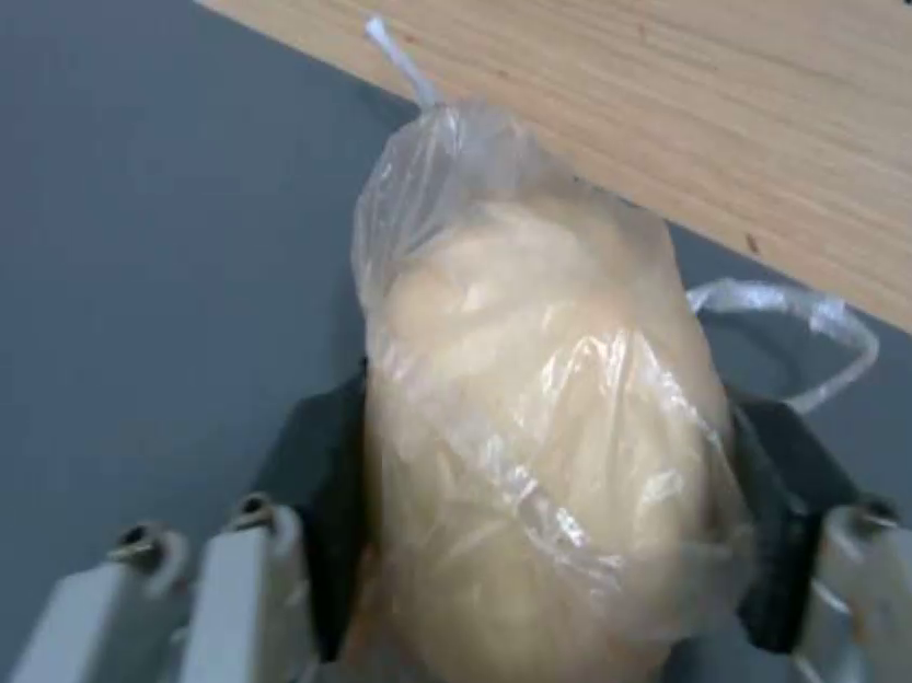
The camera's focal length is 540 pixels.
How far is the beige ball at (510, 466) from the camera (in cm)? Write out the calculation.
Real span ~ 6.4 cm
Opposite edges: (370, 466), (726, 466)
Apparent span = 726 - 370 = 356 px
Distance from the camera = focal length * real span / apparent span = 540 * 6.4 / 356 = 9.7 cm
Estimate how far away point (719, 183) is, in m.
0.20
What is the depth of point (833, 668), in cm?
8.0
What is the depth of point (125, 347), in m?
0.14
